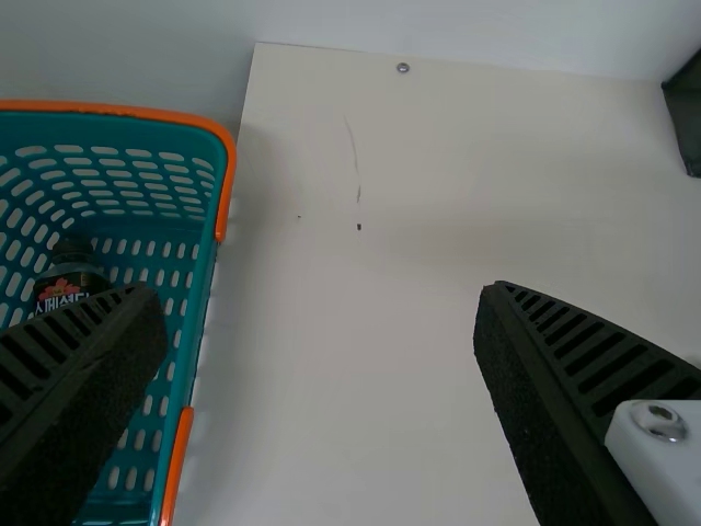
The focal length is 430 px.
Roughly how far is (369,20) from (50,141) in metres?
0.341

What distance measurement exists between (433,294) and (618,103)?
0.330 m

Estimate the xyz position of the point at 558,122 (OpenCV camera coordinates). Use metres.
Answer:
(0.231, -0.149, 0.472)

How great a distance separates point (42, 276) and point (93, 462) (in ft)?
1.475

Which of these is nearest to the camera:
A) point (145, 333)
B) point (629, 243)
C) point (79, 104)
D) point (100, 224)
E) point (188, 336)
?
point (145, 333)

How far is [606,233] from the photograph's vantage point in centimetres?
42.4

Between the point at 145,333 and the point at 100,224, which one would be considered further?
the point at 100,224

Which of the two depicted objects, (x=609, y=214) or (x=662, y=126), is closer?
(x=609, y=214)

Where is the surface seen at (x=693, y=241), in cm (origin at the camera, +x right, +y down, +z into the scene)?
(34.7, -1.5, 42.7)

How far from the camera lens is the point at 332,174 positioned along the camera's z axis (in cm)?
42.9

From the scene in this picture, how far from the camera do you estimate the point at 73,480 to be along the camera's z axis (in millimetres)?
75

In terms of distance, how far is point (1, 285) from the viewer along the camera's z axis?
42.8 cm

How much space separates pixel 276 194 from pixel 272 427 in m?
0.212

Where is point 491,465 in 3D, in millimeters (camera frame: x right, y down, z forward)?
(113, 167, 339)

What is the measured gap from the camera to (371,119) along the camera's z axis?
0.457m

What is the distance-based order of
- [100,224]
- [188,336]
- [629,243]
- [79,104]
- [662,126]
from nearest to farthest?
[188,336] → [79,104] → [629,243] → [662,126] → [100,224]

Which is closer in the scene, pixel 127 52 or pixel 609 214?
pixel 609 214

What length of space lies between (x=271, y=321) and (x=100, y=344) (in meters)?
0.288

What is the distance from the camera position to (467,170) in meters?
0.441

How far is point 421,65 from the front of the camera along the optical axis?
19.29 inches

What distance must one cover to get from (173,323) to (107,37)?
34.1cm

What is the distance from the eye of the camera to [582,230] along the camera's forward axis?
424 mm

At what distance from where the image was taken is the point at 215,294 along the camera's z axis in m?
0.377
